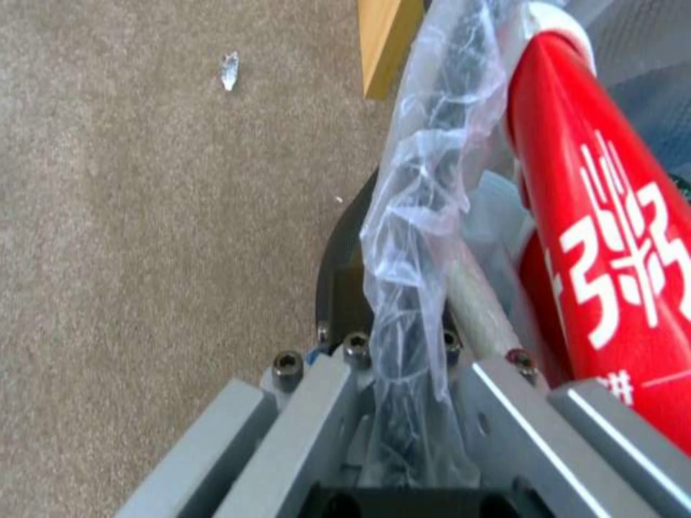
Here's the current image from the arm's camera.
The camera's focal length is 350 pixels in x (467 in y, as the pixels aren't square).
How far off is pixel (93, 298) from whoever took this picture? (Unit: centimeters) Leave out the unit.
33.7
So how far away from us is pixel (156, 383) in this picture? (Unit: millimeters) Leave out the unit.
336
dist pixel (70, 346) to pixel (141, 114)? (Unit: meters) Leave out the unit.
0.191
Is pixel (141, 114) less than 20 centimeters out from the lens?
No.
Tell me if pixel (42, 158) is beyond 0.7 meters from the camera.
No.
